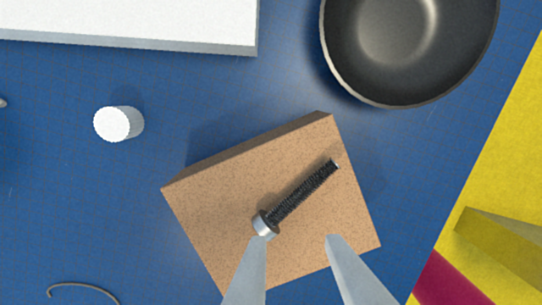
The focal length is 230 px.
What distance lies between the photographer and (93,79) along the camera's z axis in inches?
8.46

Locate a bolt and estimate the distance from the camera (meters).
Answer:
[290, 202], 0.169 meters

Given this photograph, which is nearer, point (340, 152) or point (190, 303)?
point (340, 152)

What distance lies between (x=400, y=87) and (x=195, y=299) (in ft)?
1.035

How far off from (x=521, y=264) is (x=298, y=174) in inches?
41.68

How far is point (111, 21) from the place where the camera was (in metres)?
0.162

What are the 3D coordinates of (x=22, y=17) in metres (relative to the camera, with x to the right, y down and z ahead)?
(-0.171, -0.093, 0.160)

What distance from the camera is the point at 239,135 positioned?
22.9cm

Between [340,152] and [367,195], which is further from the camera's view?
[367,195]

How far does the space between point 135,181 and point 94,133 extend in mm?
60

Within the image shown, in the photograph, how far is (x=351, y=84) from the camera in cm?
19.8

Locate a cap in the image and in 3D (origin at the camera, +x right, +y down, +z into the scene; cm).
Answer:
[118,123], at (-13.0, -2.5, 19.9)

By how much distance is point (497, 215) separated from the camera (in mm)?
1003

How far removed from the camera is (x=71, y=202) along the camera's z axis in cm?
24.2

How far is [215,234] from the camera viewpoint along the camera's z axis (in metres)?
0.191

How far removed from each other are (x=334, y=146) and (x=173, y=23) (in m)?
0.145

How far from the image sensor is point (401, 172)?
24.1 cm

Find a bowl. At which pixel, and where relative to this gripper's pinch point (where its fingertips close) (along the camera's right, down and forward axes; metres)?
[405, 47], offset (0.109, -0.138, 0.100)

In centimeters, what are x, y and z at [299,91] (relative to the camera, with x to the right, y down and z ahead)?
(2.7, -5.7, 22.1)

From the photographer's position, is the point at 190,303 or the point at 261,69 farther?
the point at 190,303

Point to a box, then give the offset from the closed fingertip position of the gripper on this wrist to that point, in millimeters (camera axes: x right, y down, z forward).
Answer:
(261, 185), offset (-19, -17, 72)
